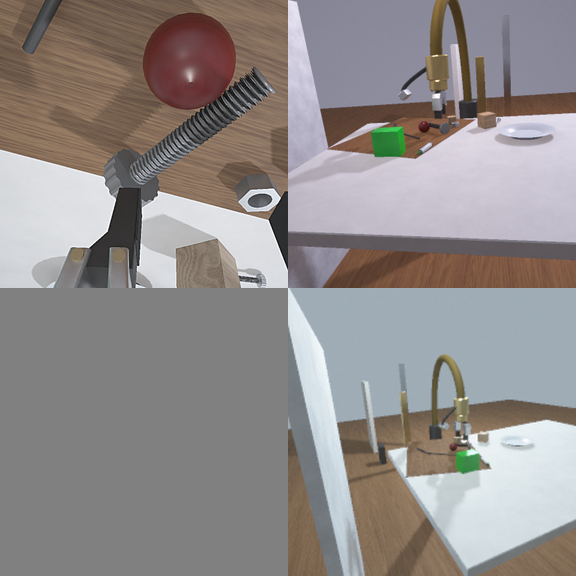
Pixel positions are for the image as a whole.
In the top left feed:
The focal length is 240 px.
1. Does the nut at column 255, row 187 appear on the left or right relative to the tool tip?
The answer is right.
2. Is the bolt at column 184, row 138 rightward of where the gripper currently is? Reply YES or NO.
NO
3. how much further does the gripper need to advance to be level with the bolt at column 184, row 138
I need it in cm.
The bolt at column 184, row 138 is 2.7 centimeters ahead.
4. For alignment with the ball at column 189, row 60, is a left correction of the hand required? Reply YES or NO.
YES
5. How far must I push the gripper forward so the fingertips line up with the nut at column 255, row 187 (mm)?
Still 37 millimeters.
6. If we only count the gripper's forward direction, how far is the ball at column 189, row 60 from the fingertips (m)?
I'd say 0.015 meters.
